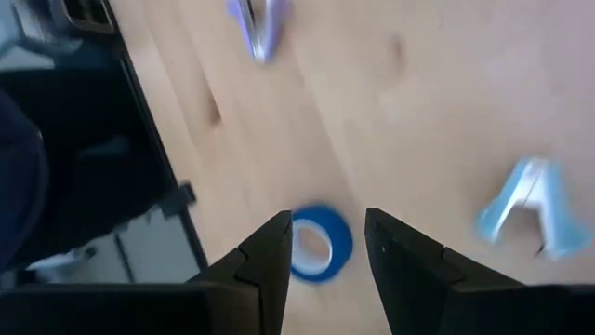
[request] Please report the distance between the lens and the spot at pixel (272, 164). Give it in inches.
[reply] 10.8 inches
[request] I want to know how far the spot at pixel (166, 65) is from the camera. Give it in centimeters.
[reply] 32.1 centimeters
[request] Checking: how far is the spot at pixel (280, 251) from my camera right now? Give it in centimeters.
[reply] 7.6 centimeters
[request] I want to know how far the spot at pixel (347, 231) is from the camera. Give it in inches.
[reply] 9.5 inches
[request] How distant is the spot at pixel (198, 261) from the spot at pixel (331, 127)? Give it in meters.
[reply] 0.221 meters
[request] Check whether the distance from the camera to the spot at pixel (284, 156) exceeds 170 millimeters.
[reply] yes
